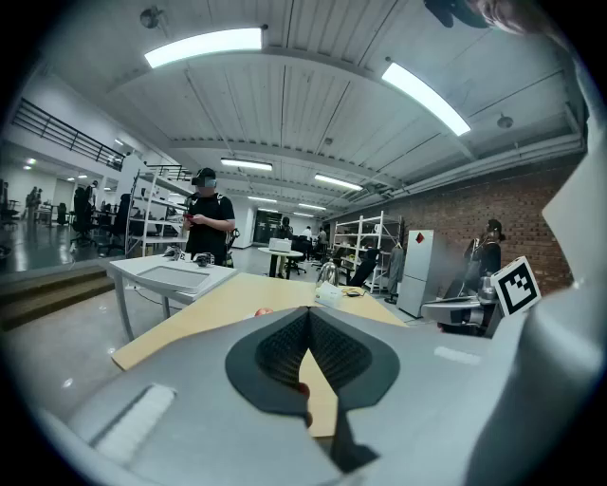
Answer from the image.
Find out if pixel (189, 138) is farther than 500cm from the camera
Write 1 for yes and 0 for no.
0

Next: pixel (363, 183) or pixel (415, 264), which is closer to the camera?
pixel (415, 264)

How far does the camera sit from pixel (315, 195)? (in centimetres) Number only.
514

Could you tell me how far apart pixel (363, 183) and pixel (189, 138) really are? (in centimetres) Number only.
441

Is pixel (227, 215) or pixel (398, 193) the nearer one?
pixel (227, 215)

